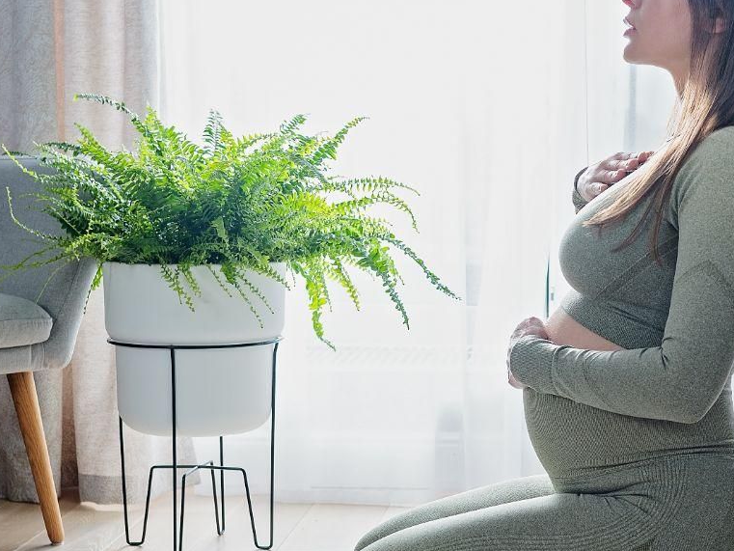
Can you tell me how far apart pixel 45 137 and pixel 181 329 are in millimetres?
772

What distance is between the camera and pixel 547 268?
305 centimetres

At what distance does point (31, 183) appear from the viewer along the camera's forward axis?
296 cm

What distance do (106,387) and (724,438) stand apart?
1.60 m

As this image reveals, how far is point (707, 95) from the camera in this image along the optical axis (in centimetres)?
200

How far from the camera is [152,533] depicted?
300cm

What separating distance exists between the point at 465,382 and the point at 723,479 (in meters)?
1.18

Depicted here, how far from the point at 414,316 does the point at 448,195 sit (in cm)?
26

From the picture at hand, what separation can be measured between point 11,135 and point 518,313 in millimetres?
1073

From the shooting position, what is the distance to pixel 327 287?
302 cm

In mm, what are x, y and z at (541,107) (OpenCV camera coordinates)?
(348, -335, 3146)

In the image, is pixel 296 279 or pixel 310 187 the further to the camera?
pixel 296 279

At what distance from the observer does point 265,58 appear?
3.27m

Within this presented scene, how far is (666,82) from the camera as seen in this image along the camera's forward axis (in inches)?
123

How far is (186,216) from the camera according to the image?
103 inches

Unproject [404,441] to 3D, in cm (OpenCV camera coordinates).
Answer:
(8, 34, 325)

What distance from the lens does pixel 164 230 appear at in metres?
2.61

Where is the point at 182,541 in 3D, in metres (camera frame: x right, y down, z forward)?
(-0.33, 0.48, 2.91)

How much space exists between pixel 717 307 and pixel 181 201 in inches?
40.1

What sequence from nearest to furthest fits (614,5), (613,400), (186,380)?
(613,400)
(186,380)
(614,5)

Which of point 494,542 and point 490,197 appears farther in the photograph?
point 490,197

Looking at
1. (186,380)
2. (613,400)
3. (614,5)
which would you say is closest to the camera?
(613,400)
